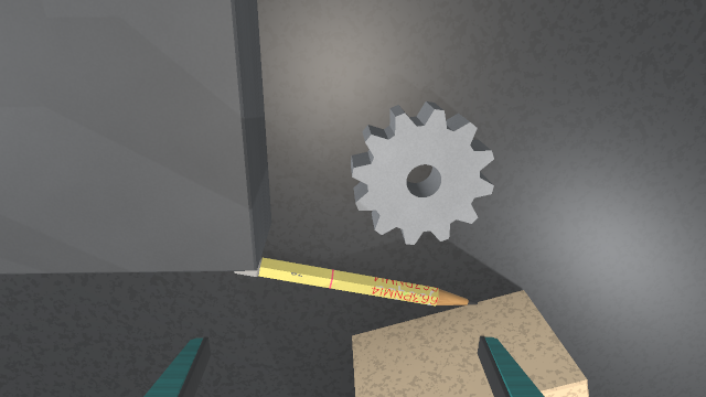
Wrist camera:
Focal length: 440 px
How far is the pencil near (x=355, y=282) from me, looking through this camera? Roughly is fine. 19 centimetres
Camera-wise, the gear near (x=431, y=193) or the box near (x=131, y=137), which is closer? the box
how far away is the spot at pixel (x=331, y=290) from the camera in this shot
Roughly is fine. 20 centimetres
